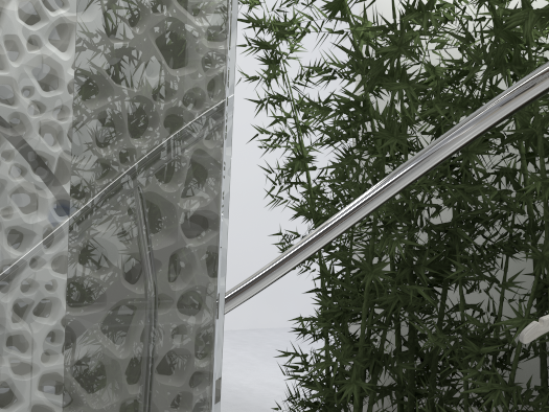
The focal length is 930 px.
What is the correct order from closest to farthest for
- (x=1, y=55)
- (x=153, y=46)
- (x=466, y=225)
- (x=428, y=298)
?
(x=1, y=55)
(x=153, y=46)
(x=428, y=298)
(x=466, y=225)

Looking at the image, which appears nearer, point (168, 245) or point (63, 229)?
point (63, 229)

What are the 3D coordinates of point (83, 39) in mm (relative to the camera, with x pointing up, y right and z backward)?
(273, -313, -1508)

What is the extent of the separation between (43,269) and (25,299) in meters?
0.06

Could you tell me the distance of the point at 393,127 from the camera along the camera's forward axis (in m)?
3.95

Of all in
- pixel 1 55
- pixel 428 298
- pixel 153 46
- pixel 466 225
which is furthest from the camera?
pixel 466 225

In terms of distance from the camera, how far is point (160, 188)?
160 cm

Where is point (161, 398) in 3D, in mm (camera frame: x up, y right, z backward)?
(-339, -199, -1617)

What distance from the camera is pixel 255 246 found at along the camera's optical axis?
32.4 feet

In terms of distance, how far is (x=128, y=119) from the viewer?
1.56 meters

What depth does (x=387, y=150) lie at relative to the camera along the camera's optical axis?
4533mm

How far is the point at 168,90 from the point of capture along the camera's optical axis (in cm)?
160

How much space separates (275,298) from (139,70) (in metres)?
8.56

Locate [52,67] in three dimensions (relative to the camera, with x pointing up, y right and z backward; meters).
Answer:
(0.22, -0.36, -1.48)

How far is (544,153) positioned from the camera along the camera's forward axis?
386 centimetres

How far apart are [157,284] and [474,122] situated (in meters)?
1.04

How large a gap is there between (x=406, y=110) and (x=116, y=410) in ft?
8.92

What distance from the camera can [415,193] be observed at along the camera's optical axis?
4372mm

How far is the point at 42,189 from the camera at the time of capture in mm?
1482

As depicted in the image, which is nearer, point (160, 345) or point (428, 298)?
point (160, 345)

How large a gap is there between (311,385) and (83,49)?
129 inches

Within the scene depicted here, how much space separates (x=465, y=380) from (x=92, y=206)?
2719 millimetres

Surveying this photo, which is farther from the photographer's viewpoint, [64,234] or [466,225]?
[466,225]
